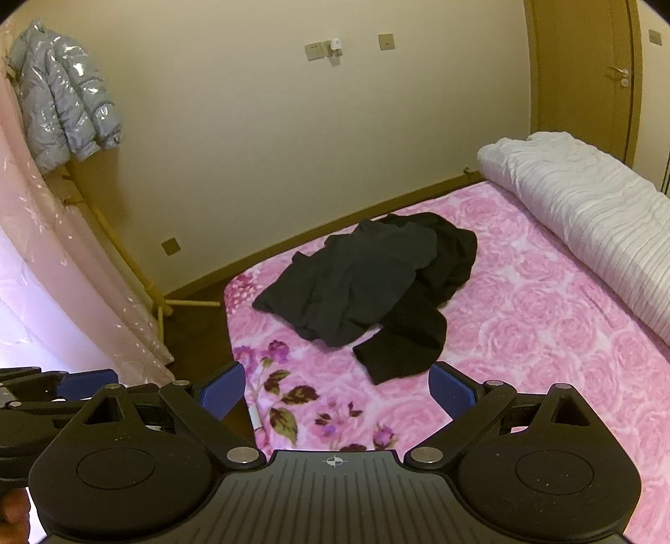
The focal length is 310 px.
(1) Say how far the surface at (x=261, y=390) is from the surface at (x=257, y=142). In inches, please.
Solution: about 50.7 in
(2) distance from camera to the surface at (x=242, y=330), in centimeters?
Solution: about 69.7 cm
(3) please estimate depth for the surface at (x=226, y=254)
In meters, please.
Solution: about 1.735 m
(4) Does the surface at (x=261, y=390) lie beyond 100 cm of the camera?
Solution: no
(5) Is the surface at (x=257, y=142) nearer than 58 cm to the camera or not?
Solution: no
